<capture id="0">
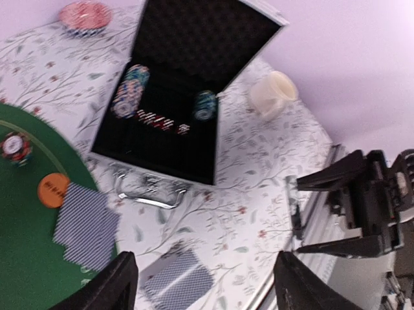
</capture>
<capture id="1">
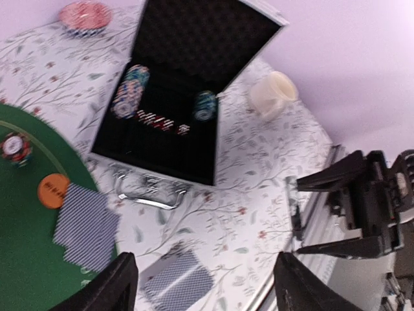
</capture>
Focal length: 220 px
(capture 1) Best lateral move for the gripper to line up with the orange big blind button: left.
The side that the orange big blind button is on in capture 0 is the left.
